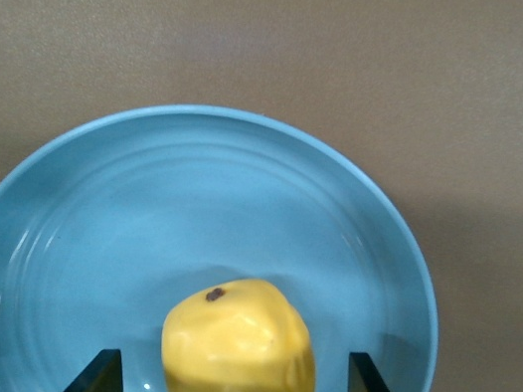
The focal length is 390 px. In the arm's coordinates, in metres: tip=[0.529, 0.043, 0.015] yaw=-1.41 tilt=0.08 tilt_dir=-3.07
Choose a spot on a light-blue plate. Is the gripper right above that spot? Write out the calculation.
Light-blue plate: at (149, 206)
Going straight down, the gripper lands at: (238, 360)
Offset right in the picture ≈ -0.036 m
Offset up in the picture ≈ 0.065 m
Picture right, in the arm's axes = (cos(yaw), sin(yaw)) = (cos(-1.41), sin(-1.41)) = (0.160, -0.987)
Picture up, in the arm's axes = (-sin(yaw), cos(yaw)) = (0.987, 0.160)
Move = offset right · picture right + offset up · picture up = -0.036 · (0.160, -0.987) + 0.065 · (0.987, 0.160) = (0.058, 0.046) m
New position = tip + move = (0.529, 0.043) + (0.058, 0.046) = (0.587, 0.089) m
Length of the move = √(0.058² + 0.046²) = 0.074 m
Lined up (within 0.02 m)? 0.074 ≥ 0.02, so no
